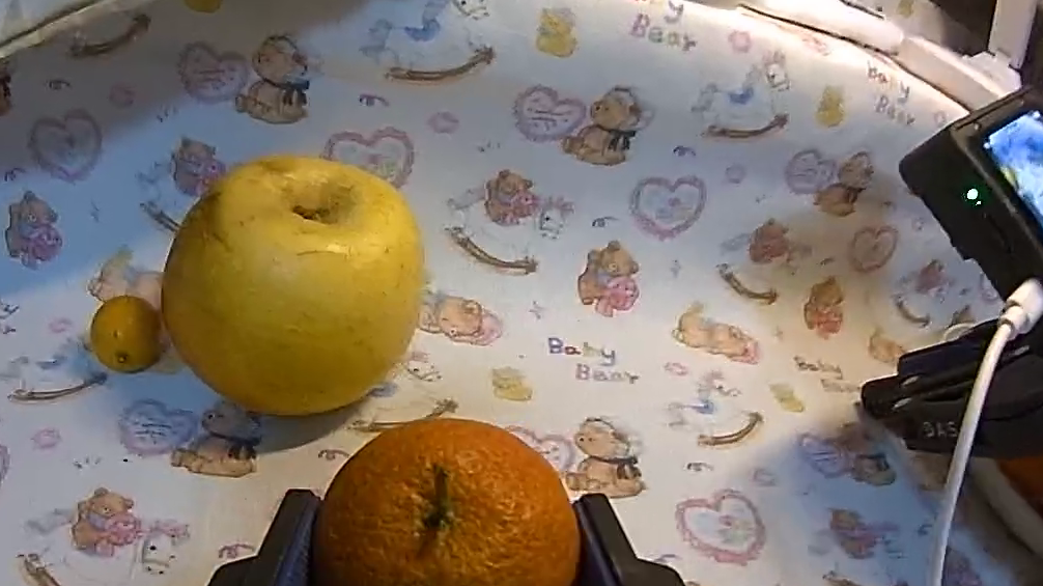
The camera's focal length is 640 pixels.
grip width for the big yellow fruit at column 296, row 274 (millimeters): 82
foreground pick, the small yellow fruit at column 122, row 326 vs the big yellow fruit at column 296, row 274: big yellow fruit
est. distance the orange at column 445, row 555 to the big yellow fruit at column 296, row 274 (millimeters): 105
range to the orange at column 445, row 555 (millimeters): 95
